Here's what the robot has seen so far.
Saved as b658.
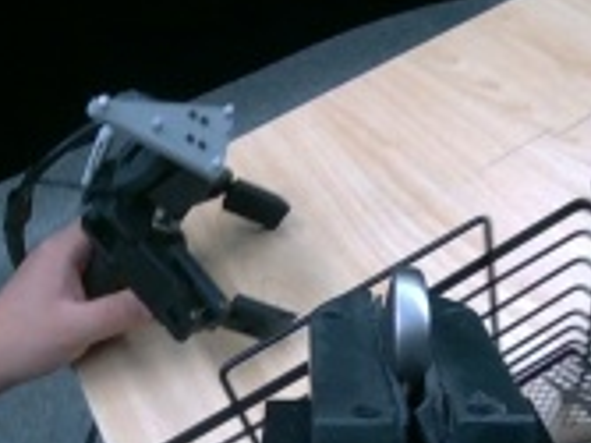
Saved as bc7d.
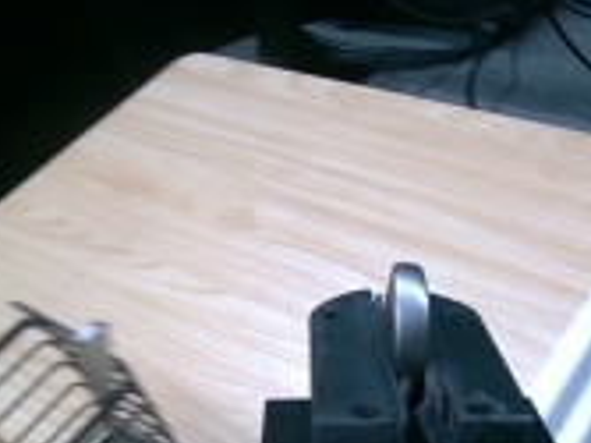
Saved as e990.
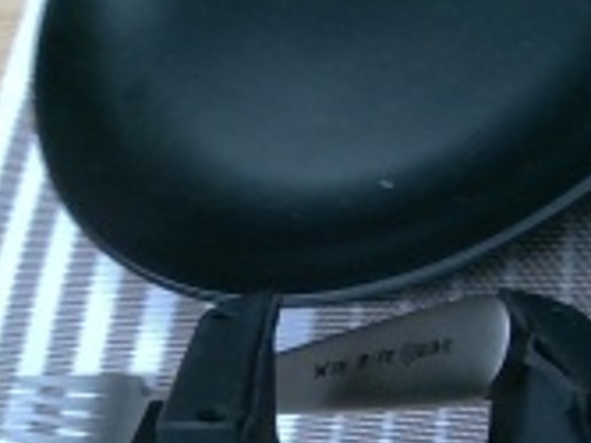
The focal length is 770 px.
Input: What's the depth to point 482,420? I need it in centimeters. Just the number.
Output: 16.8
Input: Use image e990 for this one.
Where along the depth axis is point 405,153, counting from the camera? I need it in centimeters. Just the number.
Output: 19.6
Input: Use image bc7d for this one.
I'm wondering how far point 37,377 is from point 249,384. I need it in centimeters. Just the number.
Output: 15.7
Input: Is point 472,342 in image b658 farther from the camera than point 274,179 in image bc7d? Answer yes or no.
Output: No.
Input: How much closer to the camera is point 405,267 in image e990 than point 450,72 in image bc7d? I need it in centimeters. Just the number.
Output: 161.6
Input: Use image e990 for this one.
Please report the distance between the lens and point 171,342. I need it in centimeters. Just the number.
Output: 21.7
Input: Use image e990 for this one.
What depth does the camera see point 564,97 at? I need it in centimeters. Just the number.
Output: 18.0
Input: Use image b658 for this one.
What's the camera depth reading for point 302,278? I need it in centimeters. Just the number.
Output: 47.8
